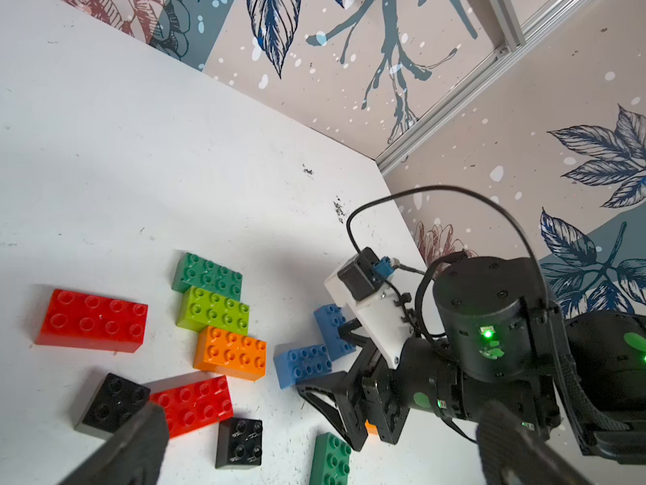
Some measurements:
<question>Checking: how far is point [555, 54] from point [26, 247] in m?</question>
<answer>0.943 m</answer>
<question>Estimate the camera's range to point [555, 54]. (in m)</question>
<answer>0.696 m</answer>
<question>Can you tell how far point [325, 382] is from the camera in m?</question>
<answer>0.295 m</answer>
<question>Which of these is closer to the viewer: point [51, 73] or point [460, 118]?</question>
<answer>point [51, 73]</answer>
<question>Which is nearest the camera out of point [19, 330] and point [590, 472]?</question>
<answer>point [19, 330]</answer>
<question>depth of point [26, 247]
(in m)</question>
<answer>0.244 m</answer>
